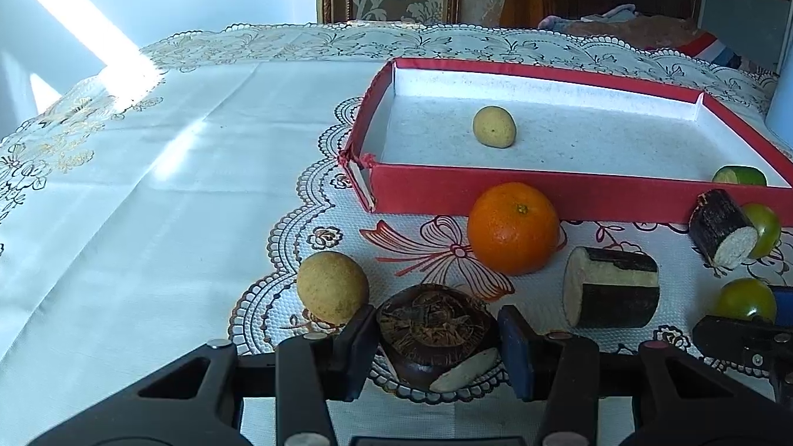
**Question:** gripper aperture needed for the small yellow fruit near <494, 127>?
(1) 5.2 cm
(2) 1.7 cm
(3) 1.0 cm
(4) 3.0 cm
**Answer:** 4

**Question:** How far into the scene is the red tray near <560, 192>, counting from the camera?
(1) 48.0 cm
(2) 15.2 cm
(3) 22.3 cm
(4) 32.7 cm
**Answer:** 3

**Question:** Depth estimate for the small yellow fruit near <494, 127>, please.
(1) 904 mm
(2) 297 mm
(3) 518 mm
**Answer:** 2

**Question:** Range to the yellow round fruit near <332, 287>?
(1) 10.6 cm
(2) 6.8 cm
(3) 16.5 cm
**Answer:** 3

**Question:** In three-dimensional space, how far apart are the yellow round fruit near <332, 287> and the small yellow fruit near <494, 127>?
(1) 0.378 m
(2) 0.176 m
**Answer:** 2

